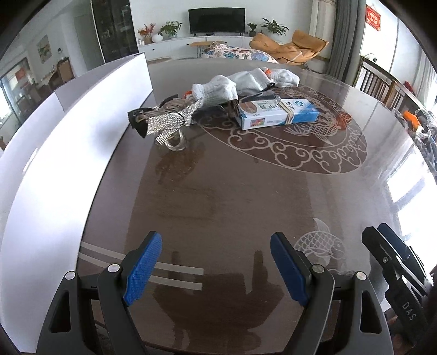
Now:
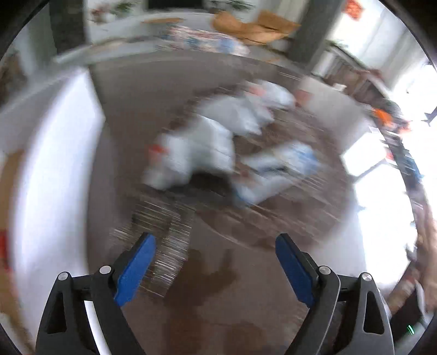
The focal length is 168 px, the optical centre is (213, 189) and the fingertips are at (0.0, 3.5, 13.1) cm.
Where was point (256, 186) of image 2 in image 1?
[254, 112]
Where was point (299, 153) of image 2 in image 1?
[296, 101]
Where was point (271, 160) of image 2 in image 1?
[267, 100]
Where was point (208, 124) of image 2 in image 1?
[220, 77]
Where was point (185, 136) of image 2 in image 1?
[204, 83]
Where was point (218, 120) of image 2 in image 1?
[229, 78]
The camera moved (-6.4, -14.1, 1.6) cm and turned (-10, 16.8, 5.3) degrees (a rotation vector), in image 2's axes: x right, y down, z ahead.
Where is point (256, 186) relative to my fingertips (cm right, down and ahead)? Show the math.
Same point in image 1: (254, 112)
Lens distortion: too large to triangulate
Depth ≈ 18.8 cm
Right of the camera = (x − centre x) × depth ÷ focal length = (256 − 213) × 18.8 ÷ 168 = 4.8 cm
Down from the camera = (y − centre y) × depth ÷ focal length = (186 − 189) × 18.8 ÷ 168 = -0.3 cm
From the fingertips = (right, down, depth) − fingertips = (4.8, -0.3, 18.8) − (0.0, 3.5, 13.1) = (4.8, -3.8, 5.7) cm
Between the fingers? no
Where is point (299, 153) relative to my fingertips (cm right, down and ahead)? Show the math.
Same point in image 1: (296, 101)
Lens distortion: too large to triangulate
Depth ≈ 21.2 cm
Right of the camera ≈ 12.1 cm
Down from the camera ≈ -5.2 cm
From the fingertips = (right, down, depth) − fingertips = (12.1, -5.2, 21.2) − (0.0, 3.5, 13.1) = (12.1, -8.7, 8.1) cm
Between the fingers? no
